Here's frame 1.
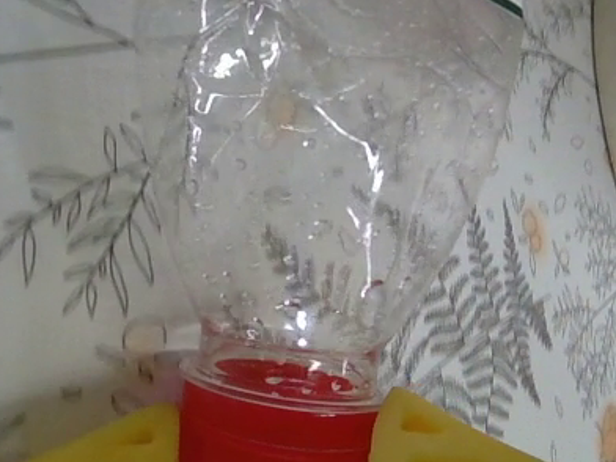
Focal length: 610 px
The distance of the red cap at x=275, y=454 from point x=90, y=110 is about 6.1 cm.
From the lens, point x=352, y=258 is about 9.7 cm away.
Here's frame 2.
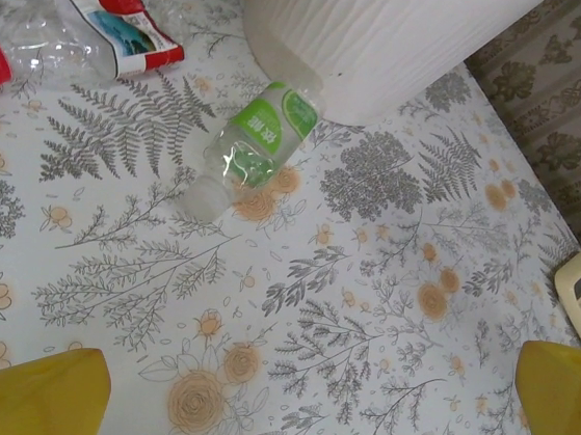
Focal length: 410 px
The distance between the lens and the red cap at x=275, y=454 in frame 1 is 8.1 cm.
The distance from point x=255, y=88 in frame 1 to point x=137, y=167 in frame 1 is 2.6 cm.
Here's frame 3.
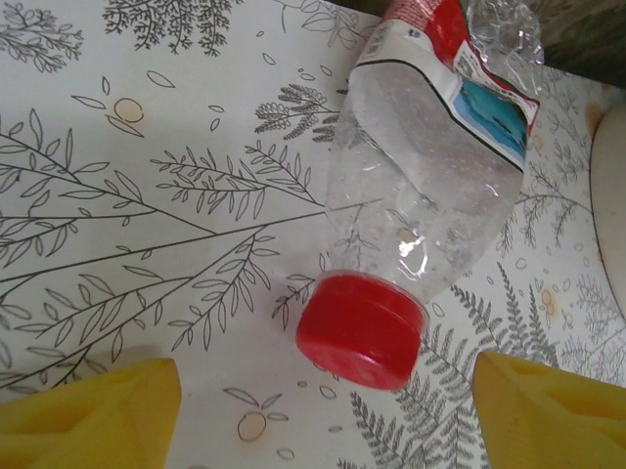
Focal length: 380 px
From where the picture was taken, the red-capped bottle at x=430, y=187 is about 11.9 cm away.
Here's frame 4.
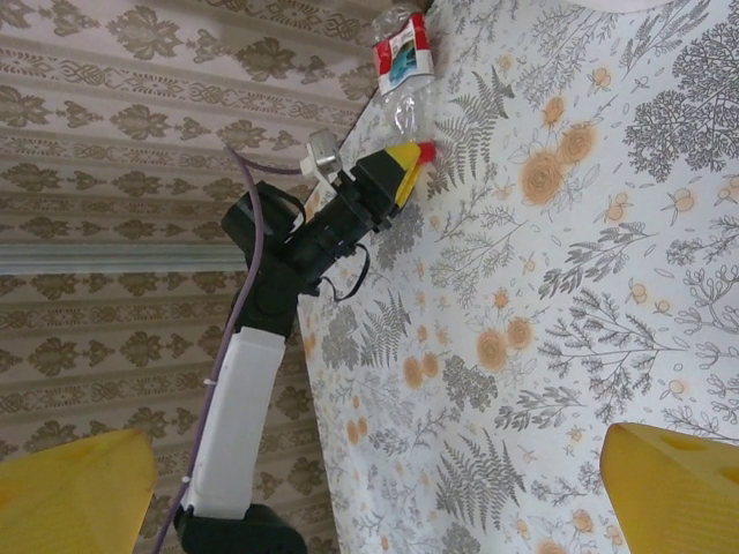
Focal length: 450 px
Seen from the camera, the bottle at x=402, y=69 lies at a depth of 50.7 cm.
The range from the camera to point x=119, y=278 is 86.3 cm.
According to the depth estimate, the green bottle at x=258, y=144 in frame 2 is 32.4 cm from the camera.
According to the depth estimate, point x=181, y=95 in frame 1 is 9.4 cm from the camera.
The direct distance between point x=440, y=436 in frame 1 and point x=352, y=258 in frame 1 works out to 2.9 cm.
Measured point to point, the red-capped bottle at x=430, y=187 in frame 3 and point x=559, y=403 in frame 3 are 6.8 cm apart.
